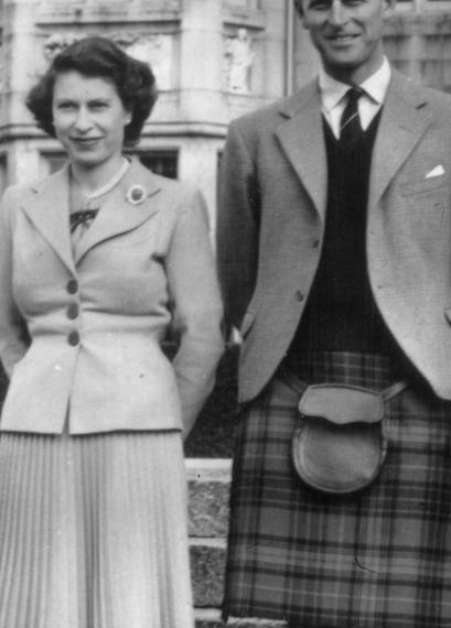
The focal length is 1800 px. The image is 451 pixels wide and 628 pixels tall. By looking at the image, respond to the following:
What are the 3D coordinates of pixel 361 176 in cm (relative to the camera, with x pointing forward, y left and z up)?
(396, -30, 30)

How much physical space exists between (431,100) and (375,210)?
0.29 metres

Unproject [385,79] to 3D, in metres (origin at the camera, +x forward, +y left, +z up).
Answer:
(4.01, -0.35, 0.52)

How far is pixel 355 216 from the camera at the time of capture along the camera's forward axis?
3941mm

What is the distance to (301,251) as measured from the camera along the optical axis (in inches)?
156

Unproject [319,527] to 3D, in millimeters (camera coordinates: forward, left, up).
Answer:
(3882, -203, -463)

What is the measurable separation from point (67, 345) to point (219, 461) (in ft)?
17.2

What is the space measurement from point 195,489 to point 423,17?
8.94 metres

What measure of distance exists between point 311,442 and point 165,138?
1026cm

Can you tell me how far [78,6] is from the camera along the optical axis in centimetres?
1432

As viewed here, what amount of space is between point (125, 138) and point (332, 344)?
28.1 inches

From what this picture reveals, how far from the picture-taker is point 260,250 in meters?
4.06

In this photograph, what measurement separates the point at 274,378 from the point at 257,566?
414 mm

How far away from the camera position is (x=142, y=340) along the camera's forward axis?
402cm

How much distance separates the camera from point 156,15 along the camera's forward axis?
1413 centimetres

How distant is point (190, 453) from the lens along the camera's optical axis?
33.2 feet

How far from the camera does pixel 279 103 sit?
420 cm

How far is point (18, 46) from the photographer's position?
1428 cm
